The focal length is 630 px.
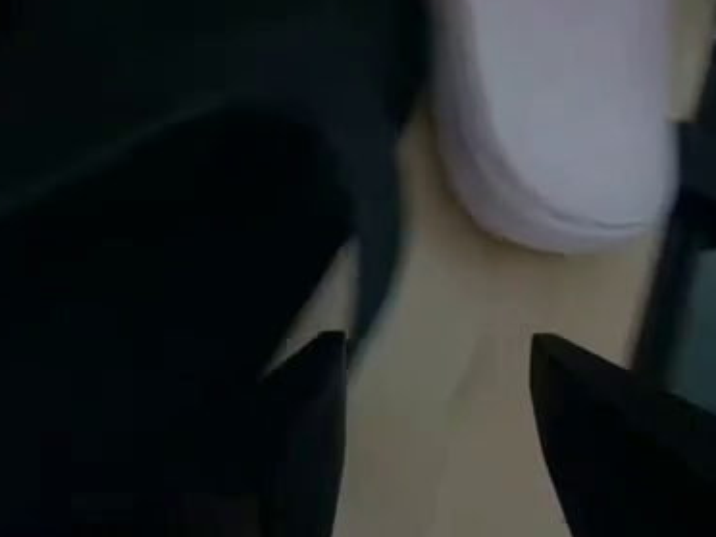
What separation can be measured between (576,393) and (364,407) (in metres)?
0.109

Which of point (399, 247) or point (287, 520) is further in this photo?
point (399, 247)

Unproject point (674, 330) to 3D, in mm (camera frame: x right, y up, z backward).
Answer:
(116, -23, -223)

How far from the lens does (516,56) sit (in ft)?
0.622

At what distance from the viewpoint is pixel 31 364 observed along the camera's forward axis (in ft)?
0.493

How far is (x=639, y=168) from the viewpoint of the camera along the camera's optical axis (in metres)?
0.199

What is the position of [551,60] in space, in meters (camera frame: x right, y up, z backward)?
(0.061, 0.066, -0.194)

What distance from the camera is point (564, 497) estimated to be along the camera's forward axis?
0.298 feet

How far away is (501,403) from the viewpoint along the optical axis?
201 mm

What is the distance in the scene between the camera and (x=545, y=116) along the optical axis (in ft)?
0.622

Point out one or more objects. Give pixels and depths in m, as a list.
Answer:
- pink slide (557, 83): 0.193 m

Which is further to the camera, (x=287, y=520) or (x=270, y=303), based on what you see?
(x=270, y=303)

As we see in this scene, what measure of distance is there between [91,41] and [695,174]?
210 mm

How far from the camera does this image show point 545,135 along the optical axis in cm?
18.8

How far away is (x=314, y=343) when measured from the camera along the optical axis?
0.329 ft

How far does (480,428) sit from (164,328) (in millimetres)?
102

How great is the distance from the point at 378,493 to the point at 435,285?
66 millimetres

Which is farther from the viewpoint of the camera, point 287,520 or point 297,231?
point 297,231
